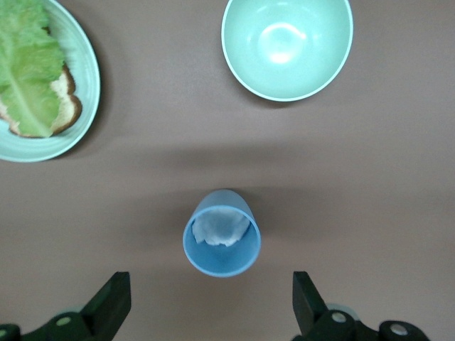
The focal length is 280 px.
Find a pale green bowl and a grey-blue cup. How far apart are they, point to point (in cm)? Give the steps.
Pale green bowl: pixel (286, 47), depth ~ 32.5 cm
Grey-blue cup: pixel (218, 261), depth ~ 31.4 cm
Offset in the image plane ~ 26.2 cm
Depth offset = 32.5 - 31.4 = 1.1 cm
Distance = sqrt(offset in the image plane**2 + depth offset**2) = sqrt(26.2**2 + 1.1**2) = 26.2 cm
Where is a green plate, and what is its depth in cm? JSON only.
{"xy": [19, 149], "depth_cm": 34.6}
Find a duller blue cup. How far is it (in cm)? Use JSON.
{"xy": [223, 220], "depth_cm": 34.5}
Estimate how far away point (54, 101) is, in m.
0.317
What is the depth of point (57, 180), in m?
0.369
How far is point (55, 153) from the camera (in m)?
0.334
